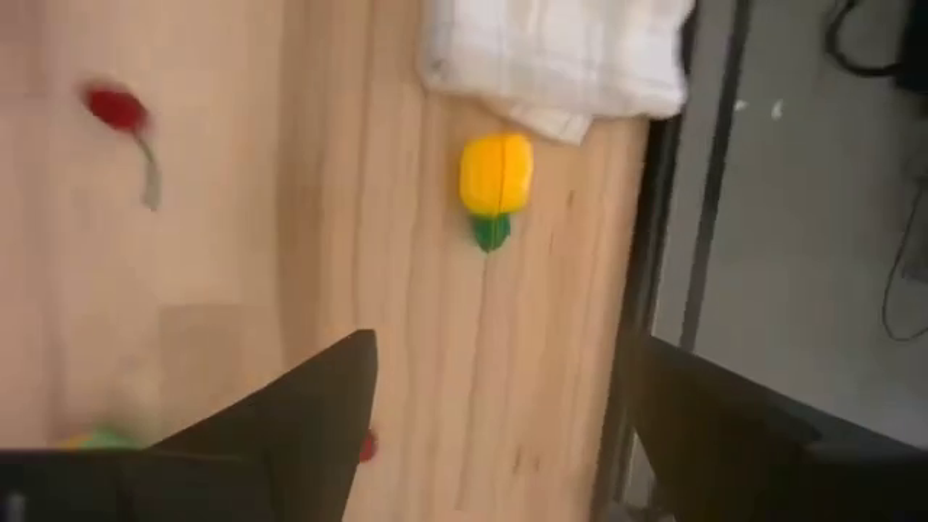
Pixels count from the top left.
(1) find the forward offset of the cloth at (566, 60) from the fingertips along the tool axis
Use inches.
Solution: About 9.4 in along the axis.
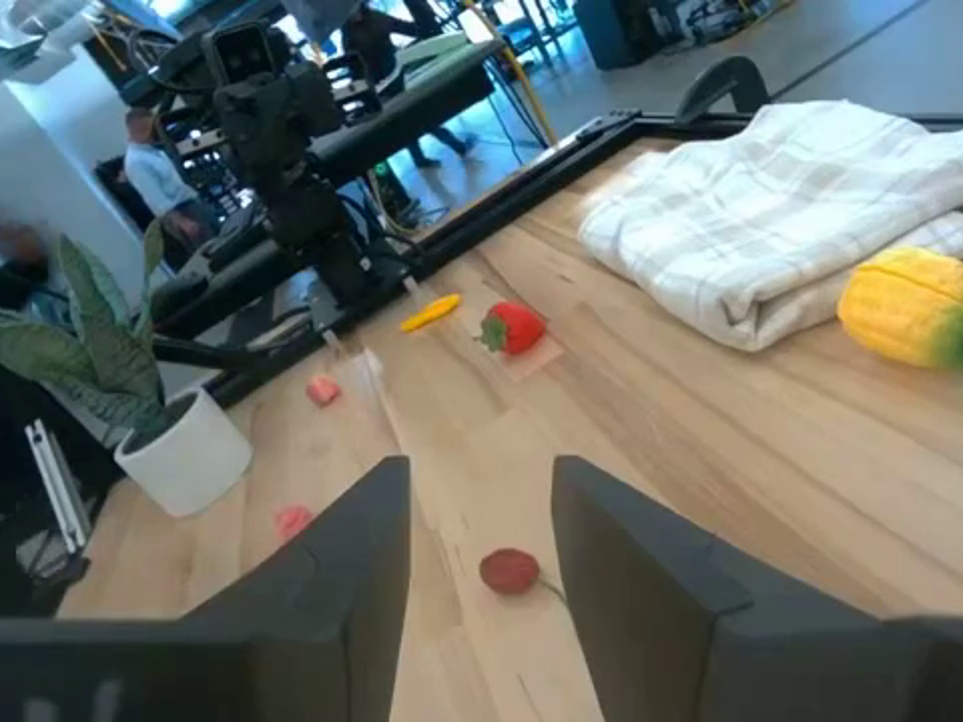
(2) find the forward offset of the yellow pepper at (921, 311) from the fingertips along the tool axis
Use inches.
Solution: About 6.3 in along the axis.
